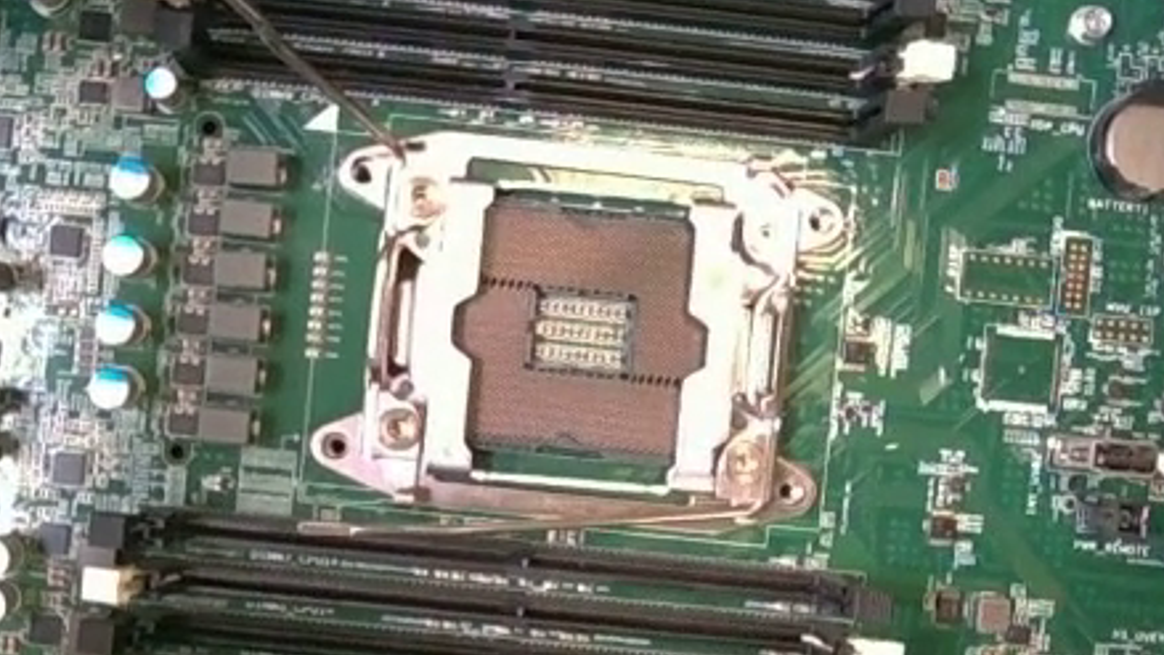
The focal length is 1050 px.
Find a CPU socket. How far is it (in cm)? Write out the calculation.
Location: (582, 300)
Edges: (371, 314), (783, 355)
Span in pixels = sqrt((783 - 371)^2 + (355 - 314)^2) = 414 px
Real span: about 8.3 cm
Distance = focal length * real span / span in pixels = 1050 * 8.3 / 414 = 21.1 cm
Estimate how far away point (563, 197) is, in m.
0.21
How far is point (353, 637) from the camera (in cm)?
21.1
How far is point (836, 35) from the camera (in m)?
0.21
